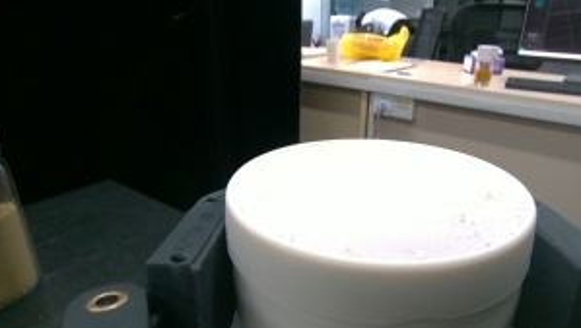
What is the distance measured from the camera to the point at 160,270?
71mm

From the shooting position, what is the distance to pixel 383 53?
185.6 centimetres

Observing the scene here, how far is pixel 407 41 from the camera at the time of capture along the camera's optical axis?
207.3 centimetres

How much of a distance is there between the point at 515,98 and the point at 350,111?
23.61 inches

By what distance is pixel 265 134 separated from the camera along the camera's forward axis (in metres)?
1.428

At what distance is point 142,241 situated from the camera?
325mm

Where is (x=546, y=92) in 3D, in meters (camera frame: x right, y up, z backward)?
(0.793, 0.223, -1.252)

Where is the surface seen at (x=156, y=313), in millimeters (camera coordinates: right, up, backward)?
(-22, -25, -71)

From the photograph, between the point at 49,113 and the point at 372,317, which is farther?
the point at 49,113

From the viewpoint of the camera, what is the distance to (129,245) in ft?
1.048

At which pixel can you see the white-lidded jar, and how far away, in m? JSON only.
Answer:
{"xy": [379, 264], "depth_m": 0.057}

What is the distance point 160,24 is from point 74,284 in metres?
1.248

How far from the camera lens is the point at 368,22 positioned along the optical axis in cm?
243.4

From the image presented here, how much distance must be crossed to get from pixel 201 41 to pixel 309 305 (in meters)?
1.429

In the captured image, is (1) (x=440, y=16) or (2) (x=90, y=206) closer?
(2) (x=90, y=206)

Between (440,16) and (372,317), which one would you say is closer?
(372,317)

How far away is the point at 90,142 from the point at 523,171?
4.331 ft

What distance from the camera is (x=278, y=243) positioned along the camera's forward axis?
6.2cm
